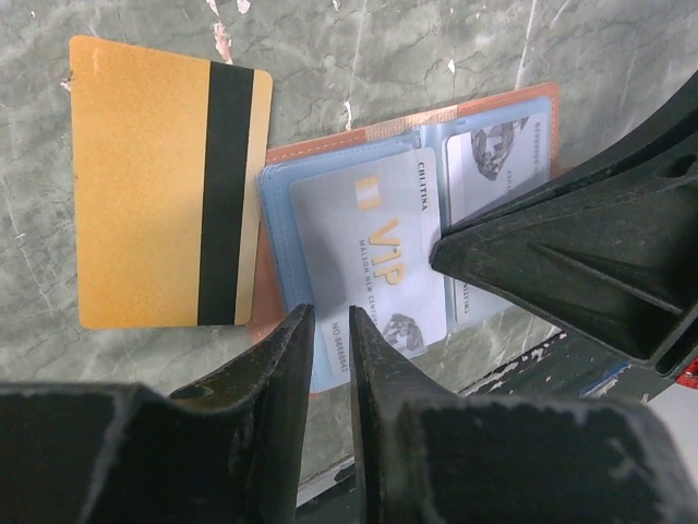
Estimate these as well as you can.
The separation between the fingertips and the gold credit card seen at (x=170, y=128) measures three inches.
